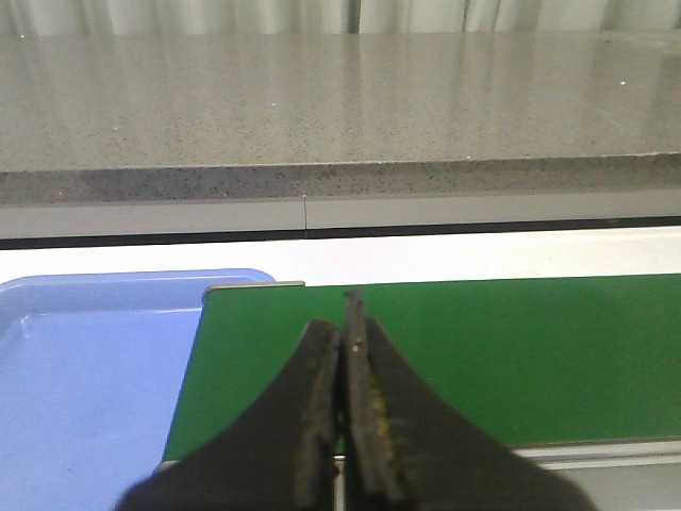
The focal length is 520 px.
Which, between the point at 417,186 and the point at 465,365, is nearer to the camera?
the point at 465,365

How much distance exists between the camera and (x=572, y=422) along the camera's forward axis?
303mm

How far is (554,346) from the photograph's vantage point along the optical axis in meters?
0.354

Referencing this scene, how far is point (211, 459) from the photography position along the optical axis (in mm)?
65

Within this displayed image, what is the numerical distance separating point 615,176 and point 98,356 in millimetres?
538

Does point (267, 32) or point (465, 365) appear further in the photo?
point (267, 32)

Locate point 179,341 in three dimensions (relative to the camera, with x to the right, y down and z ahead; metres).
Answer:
(-0.140, 0.095, 0.453)

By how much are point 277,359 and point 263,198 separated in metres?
0.255

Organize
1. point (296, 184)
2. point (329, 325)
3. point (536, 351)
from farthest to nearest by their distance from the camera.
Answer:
point (296, 184)
point (536, 351)
point (329, 325)

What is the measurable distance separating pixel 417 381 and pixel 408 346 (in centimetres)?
27.8

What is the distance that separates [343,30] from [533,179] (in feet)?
2.115

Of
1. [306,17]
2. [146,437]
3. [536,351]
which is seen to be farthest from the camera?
[306,17]

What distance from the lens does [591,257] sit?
22.13 inches

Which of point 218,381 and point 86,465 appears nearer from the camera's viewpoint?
point 218,381

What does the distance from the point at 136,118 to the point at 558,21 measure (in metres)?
0.879

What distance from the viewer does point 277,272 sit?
1.782 feet

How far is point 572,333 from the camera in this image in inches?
14.37

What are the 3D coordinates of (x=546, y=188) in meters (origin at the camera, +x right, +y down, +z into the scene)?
(0.222, -0.046, 0.569)

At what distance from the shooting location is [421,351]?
0.352m

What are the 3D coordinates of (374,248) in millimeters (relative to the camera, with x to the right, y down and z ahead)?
(36, 19, 579)

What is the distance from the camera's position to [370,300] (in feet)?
1.306

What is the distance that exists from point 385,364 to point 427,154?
491 mm

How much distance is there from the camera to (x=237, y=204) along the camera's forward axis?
1.877ft
